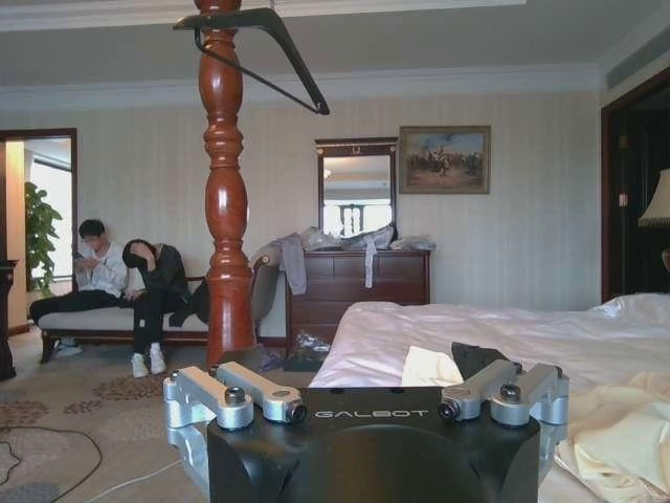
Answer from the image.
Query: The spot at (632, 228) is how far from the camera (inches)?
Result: 133.2 in
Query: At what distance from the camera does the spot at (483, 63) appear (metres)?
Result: 3.576 m
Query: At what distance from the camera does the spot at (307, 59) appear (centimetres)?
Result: 348.2 cm
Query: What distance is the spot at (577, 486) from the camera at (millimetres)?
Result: 422 mm
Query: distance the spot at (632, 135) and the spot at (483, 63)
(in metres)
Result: 1.377 m
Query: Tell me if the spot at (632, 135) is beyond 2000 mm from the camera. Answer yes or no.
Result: yes
